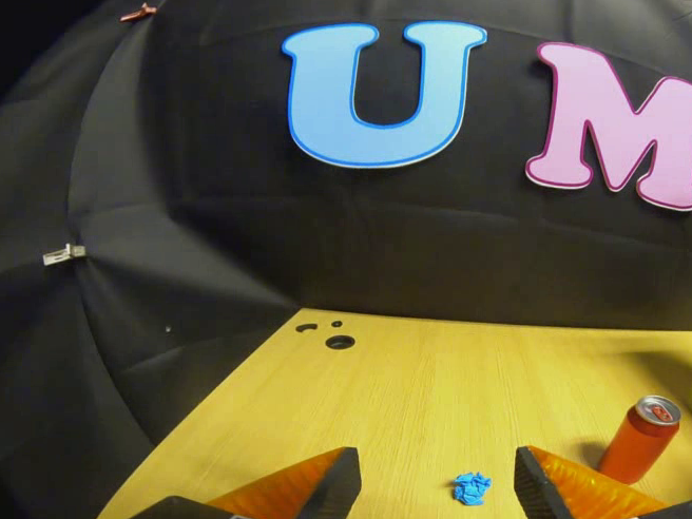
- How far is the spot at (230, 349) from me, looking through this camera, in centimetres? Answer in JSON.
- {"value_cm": 72}
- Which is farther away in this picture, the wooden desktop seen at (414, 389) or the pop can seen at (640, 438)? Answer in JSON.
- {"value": "wooden desktop"}
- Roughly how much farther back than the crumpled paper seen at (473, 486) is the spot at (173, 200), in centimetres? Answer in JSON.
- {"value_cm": 42}
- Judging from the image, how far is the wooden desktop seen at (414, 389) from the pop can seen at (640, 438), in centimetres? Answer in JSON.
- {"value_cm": 31}
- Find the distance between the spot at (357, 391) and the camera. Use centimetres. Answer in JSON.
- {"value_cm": 44}
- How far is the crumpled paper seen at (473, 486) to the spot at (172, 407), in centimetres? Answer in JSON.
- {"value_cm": 67}
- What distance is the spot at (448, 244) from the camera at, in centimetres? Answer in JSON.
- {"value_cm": 57}
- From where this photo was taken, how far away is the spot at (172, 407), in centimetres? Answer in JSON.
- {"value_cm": 63}
